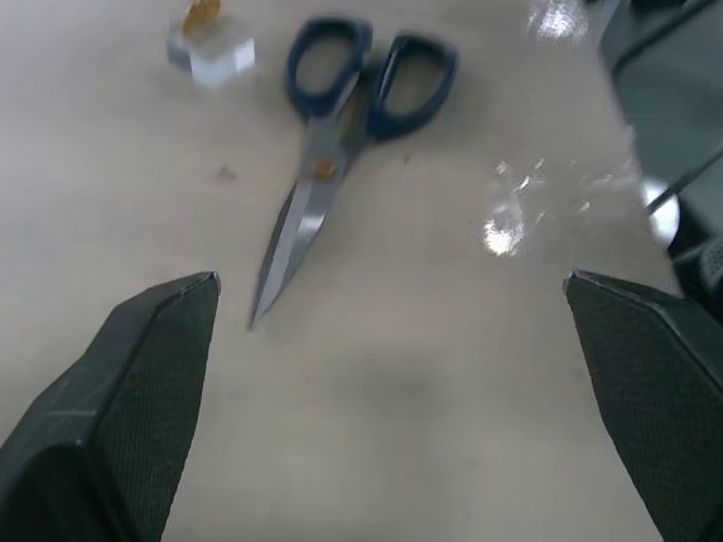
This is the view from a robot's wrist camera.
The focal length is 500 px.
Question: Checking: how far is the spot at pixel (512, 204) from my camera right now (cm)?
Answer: 19.0

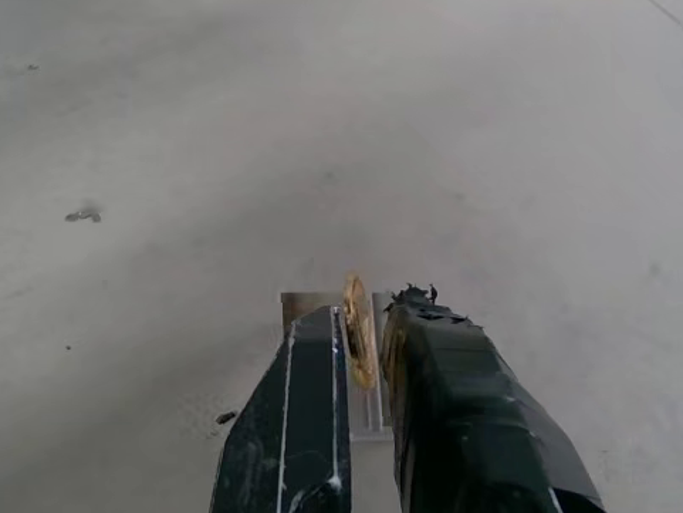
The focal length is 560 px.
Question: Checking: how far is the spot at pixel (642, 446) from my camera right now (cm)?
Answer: 13.0

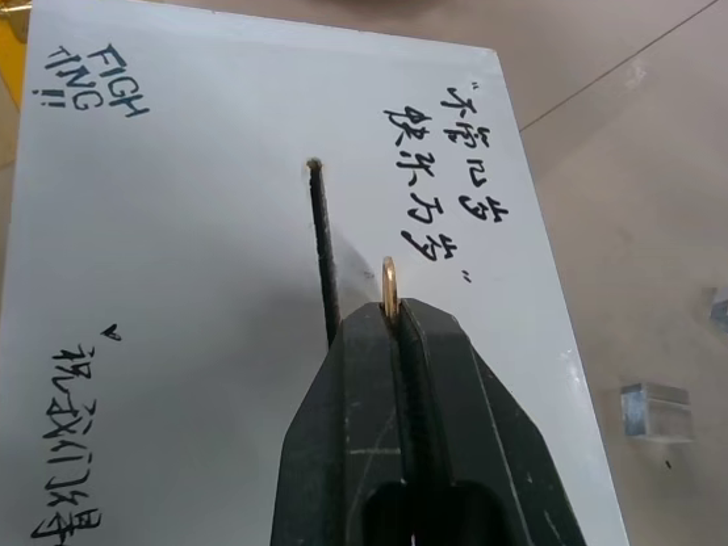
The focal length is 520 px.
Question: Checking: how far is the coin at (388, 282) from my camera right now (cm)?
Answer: 10.5

